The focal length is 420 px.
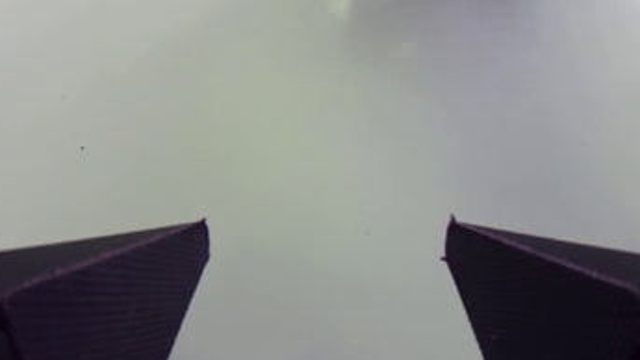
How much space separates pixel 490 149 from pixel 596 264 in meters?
0.151

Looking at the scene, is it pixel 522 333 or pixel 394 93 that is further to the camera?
pixel 394 93

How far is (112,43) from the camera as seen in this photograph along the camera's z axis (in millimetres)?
202

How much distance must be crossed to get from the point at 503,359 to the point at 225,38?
7.45 inches

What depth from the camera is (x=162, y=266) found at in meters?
0.091

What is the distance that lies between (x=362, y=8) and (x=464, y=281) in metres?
0.160

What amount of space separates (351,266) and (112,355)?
13.4cm

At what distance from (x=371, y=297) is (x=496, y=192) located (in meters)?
0.081

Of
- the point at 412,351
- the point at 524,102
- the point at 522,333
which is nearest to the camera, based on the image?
the point at 522,333

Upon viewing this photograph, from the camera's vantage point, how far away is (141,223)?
190 millimetres

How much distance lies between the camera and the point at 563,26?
0.709ft

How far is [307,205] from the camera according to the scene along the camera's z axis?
0.195 metres

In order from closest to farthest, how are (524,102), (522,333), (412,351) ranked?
1. (522,333)
2. (412,351)
3. (524,102)

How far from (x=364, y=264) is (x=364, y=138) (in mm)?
60

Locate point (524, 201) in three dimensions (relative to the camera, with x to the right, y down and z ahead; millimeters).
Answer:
(105, 14, 200)

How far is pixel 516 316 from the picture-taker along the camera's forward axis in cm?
7.9

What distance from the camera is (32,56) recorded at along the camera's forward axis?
198mm

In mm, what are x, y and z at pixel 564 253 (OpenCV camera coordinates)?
(46, 15, 69)

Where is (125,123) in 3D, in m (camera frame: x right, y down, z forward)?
(-0.099, -0.026, 0.196)

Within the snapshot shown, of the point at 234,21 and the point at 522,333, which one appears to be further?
the point at 234,21

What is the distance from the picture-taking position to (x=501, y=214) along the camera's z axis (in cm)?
19.8

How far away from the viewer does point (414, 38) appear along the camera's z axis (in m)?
0.209

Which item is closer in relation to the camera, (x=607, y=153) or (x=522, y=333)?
(x=522, y=333)
